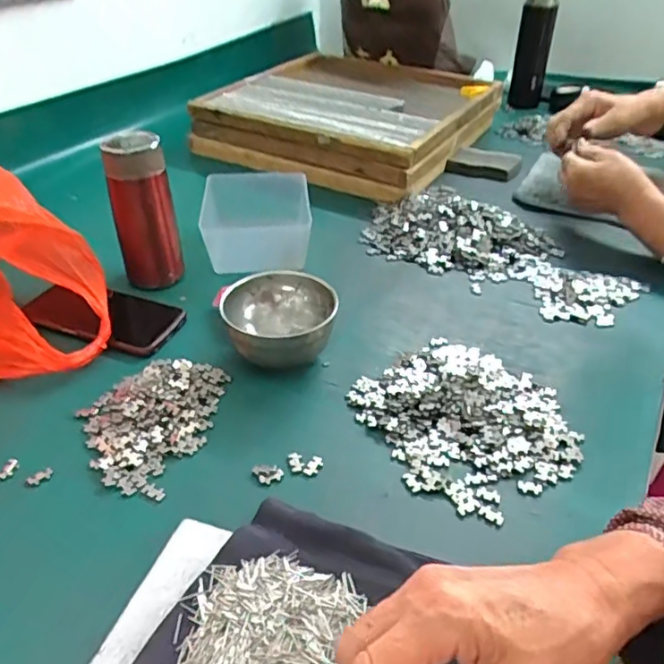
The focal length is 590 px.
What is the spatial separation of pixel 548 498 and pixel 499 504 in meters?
0.04

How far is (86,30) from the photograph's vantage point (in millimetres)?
931

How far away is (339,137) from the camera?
2.747 feet

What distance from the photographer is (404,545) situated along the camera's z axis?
410 mm

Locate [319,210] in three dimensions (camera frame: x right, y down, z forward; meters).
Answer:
(-0.016, -0.166, 0.807)

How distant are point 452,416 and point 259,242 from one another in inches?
11.91

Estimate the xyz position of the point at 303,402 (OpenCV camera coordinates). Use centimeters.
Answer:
(-2.5, 6.3, 52.7)

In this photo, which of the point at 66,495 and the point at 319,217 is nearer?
the point at 66,495

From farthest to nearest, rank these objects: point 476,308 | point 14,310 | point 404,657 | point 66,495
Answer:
point 476,308 → point 14,310 → point 66,495 → point 404,657

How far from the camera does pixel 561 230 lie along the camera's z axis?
76.9 cm

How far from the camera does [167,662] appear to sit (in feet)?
1.12

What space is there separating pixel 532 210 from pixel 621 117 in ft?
0.52

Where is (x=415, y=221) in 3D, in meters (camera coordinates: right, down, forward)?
(0.104, -0.138, 0.737)

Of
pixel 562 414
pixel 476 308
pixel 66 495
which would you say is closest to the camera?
pixel 66 495

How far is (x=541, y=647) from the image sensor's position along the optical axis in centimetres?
24.3

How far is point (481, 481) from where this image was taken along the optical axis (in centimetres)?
46.0

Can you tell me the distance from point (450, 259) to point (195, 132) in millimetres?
491

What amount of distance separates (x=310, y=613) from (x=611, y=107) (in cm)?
71.8

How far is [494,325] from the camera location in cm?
62.0

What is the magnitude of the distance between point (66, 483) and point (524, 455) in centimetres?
36.1

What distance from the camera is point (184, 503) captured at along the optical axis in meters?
0.44

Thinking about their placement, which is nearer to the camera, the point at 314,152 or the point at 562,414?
the point at 562,414

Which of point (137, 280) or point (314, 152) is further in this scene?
point (314, 152)
